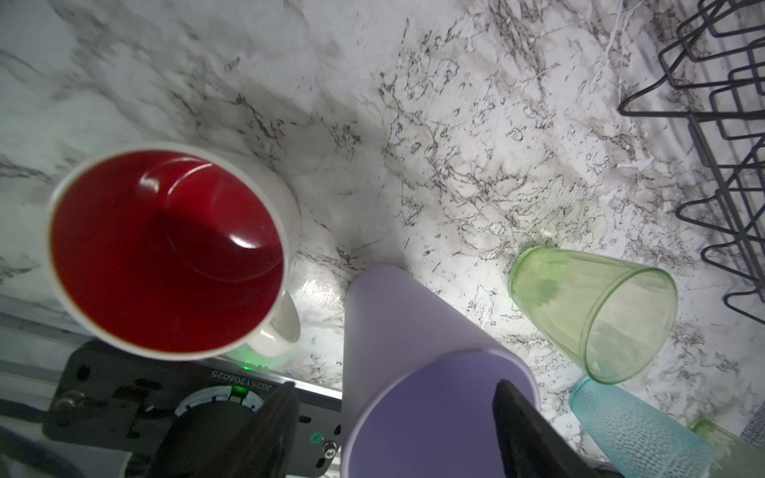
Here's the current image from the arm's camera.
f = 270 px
the teal cup at pixel column 634, row 430 horizontal side vs hand: right
fingertip distance (the green tumbler at pixel column 592, row 306) (cm): 15
the white mug at pixel column 165, row 248 relative offset (hand frame) (cm): left: 14; up: 1; forward: 8
gripper-frame in-plane gripper move to the lavender cup at pixel column 413, row 331 (cm): right: 1; up: 0
the teal cup at pixel column 634, row 430 vertical displacement from end effector boresight, wrist camera (cm): down: 19
